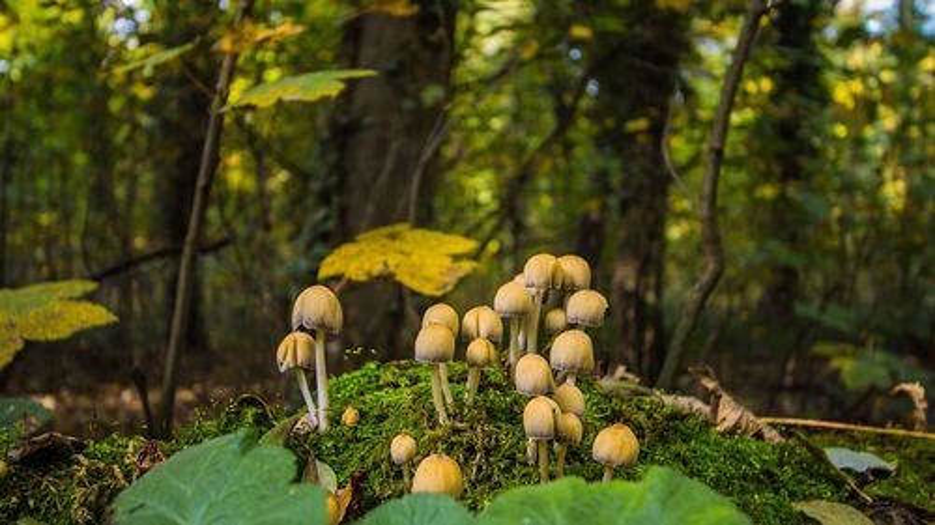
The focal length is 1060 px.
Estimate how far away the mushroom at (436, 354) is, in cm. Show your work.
Edge pixels: (447, 327), (438, 420)
True span ≈ 4.1 cm
Apparent span = √((447 − 438)² + (420 − 327)²) = 93 px
Depth = focal length × true span ÷ apparent span = 1060 × 4.1 ÷ 93 = 46.7 cm
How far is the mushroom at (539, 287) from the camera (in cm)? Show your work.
Edge pixels: (532, 255), (536, 351)
True span ≈ 4.5 cm
Apparent span = √((536 − 532)² + (351 − 255)²) = 96 px
Depth = focal length × true span ÷ apparent span = 1060 × 4.5 ÷ 96 = 49.7 cm
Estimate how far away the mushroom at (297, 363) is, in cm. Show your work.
Edge pixels: (307, 333), (311, 425)
True span ≈ 4.3 cm
Apparent span = √((311 − 307)² + (425 − 333)²) = 92 px
Depth = focal length × true span ÷ apparent span = 1060 × 4.3 ÷ 92 = 49.5 cm
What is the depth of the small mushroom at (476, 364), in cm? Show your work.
Edge pixels: (473, 339), (473, 403)
True span ≈ 2.9 cm
Apparent span = 403 − 339 = 64 px
Depth = focal length × true span ÷ apparent span = 1060 × 2.9 ÷ 64 = 48.0 cm
